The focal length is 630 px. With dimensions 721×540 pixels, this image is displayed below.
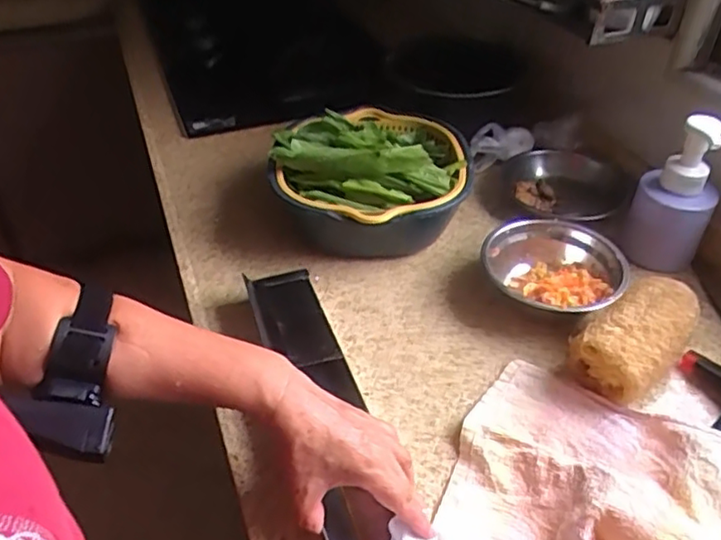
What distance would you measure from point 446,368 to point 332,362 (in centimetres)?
11.5

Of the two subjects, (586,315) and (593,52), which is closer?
(586,315)

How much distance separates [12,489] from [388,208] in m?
0.532

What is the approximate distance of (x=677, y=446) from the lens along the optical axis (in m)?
0.535

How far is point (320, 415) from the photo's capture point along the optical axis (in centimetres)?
44.5

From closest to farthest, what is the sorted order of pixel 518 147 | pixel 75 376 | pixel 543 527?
pixel 75 376
pixel 543 527
pixel 518 147

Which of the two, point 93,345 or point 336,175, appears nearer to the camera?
point 93,345

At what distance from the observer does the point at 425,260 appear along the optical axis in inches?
29.75

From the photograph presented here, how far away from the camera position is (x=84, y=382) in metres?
0.411

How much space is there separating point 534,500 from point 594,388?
13.6 centimetres

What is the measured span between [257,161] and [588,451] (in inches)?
24.48

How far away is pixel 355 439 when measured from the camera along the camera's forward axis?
450 millimetres

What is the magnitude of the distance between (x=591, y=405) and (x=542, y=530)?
0.138m

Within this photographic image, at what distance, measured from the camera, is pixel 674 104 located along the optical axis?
74.7 cm

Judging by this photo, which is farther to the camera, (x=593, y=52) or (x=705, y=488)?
(x=593, y=52)

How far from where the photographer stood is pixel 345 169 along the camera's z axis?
720 mm

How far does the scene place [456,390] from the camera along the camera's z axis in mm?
607

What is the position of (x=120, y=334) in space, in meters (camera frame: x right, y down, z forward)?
(-0.159, 0.042, 0.420)

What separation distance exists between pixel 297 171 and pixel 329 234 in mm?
85

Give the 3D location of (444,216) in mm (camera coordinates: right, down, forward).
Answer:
(93, -59, 702)

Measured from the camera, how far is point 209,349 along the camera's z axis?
1.426 feet

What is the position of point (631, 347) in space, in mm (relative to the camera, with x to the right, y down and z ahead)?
(241, 69, 563)

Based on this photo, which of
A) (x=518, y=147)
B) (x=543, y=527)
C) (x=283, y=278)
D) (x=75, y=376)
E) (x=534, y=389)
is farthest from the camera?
(x=518, y=147)
